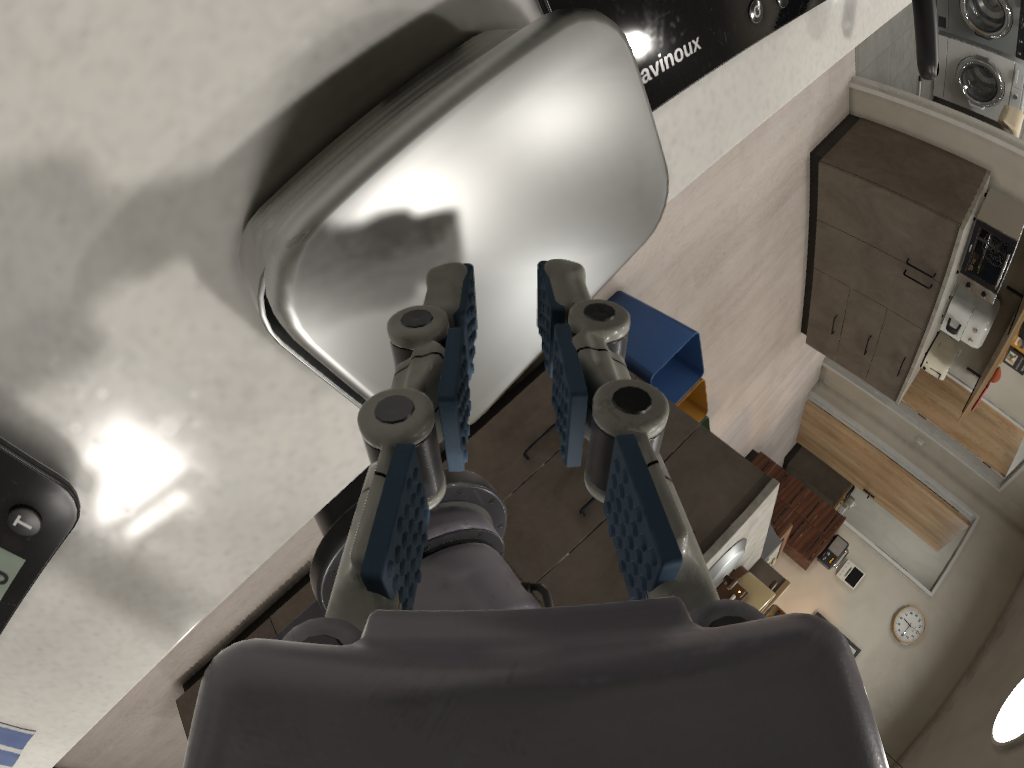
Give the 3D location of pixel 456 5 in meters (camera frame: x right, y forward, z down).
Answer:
(-0.023, 0.172, -0.155)

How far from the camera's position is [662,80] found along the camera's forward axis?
0.246m

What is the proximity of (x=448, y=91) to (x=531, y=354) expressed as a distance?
0.115m

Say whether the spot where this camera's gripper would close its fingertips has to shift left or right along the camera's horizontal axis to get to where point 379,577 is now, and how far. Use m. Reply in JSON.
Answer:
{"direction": "left", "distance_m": 0.018}

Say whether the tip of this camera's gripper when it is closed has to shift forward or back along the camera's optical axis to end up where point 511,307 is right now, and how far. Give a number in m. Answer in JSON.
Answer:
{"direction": "forward", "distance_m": 0.061}

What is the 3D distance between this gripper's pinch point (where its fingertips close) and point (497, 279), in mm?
55

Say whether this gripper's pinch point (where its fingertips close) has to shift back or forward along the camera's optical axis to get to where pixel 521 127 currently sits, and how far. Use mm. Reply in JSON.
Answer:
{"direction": "forward", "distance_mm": 21}

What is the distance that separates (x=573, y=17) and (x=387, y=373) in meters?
0.143

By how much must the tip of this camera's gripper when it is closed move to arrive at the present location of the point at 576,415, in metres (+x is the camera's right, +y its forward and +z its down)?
(0.014, -0.035, 0.022)

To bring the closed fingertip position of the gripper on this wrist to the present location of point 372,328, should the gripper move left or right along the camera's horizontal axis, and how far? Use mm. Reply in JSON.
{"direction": "left", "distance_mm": 45}

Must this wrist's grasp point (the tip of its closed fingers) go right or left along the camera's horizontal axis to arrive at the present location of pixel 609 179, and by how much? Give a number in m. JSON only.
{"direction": "right", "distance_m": 0.041}

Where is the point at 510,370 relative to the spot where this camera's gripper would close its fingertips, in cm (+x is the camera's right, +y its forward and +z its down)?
(0.0, 7.9, 1.0)

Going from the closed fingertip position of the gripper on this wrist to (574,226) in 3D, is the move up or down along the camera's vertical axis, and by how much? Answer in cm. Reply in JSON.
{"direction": "up", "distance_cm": 4.8}

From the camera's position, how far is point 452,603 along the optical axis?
0.304 meters

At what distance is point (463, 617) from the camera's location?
0.055 m

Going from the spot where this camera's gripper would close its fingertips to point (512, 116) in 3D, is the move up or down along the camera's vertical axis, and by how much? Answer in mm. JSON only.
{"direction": "up", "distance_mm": 73}

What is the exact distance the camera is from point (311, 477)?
263mm

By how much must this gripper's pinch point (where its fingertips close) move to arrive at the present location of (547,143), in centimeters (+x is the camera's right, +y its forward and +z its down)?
(1.4, 3.1, -7.0)

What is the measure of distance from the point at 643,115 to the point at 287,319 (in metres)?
0.161

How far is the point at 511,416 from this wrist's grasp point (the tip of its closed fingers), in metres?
1.490
